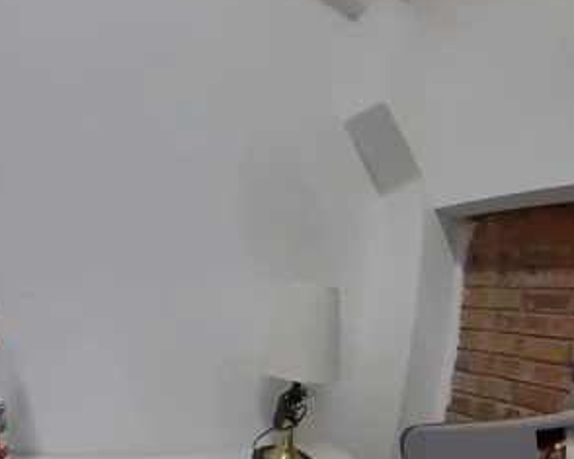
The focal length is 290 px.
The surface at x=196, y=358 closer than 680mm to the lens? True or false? True
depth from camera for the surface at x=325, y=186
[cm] 81.0cm
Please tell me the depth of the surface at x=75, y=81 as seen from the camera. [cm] 52.6cm
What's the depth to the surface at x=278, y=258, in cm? 68.7cm
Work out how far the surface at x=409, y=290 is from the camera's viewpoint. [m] 0.726m
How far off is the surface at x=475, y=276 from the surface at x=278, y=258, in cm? 58.4cm
